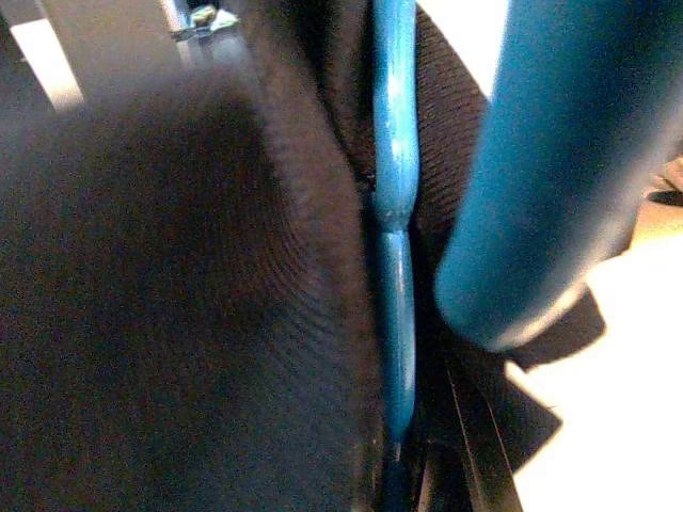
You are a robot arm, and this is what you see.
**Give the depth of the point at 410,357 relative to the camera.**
The depth at the point at 410,357 is 7.0 centimeters.

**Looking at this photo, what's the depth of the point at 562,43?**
Relative to the camera, the point at 562,43 sits at a depth of 7.5 centimeters.

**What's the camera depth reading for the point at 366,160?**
The z-distance from the camera to the point at 366,160 is 6.9 centimeters.

